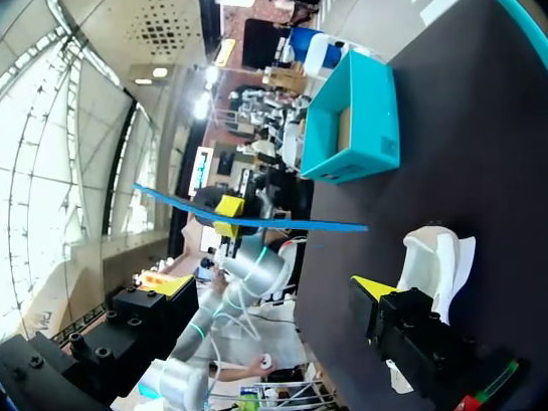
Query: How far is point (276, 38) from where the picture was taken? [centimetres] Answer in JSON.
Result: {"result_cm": 481.8}
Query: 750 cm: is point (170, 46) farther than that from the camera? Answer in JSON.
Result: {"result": false}
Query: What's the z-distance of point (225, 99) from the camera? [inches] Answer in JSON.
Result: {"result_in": 230.9}
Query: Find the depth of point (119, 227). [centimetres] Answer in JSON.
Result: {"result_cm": 501.0}
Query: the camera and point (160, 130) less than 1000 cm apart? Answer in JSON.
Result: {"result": true}
